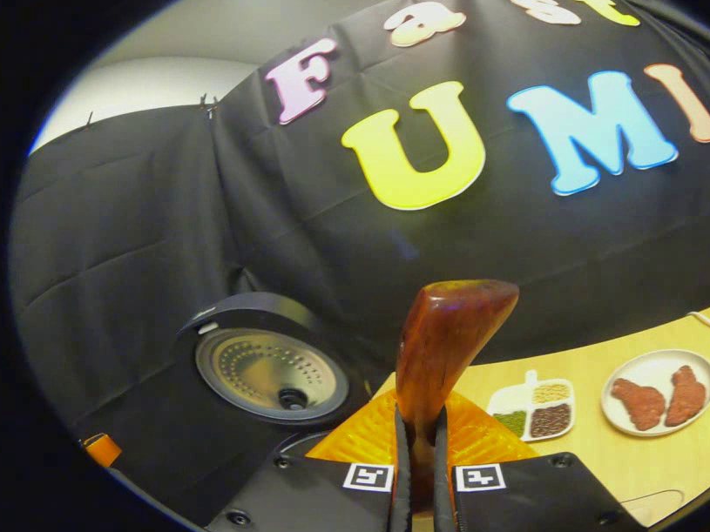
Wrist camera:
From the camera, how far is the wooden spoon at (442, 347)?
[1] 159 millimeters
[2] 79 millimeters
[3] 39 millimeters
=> 2
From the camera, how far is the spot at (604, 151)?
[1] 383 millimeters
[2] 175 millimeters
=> 1
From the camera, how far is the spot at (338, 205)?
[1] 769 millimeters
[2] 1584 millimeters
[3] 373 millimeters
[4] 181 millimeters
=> 1
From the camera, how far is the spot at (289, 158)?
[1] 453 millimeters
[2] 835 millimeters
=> 2
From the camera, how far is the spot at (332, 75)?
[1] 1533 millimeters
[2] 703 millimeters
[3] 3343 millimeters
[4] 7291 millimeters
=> 2
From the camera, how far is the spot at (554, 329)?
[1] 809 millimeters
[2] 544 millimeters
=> 2
